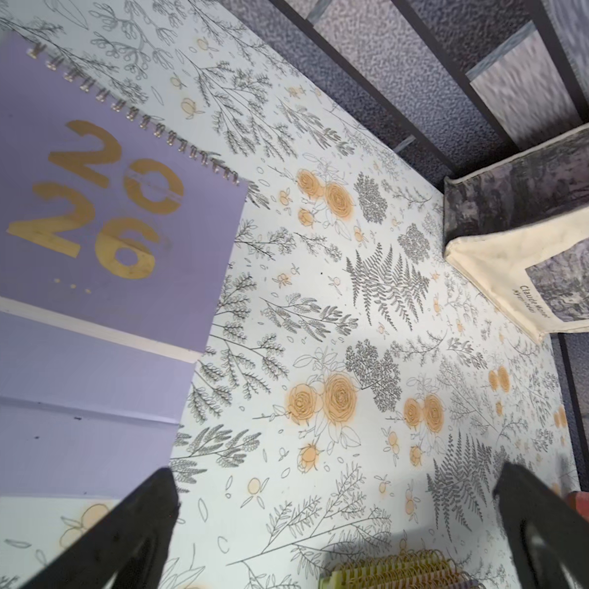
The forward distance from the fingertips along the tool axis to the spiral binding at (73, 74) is 17.9 centimetres.
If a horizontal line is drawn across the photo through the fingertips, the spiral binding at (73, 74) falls above it.
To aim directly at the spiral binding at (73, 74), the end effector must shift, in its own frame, up.
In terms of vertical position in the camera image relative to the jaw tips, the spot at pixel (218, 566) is further down.
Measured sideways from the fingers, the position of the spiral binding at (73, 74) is 16.3 centimetres to the left.
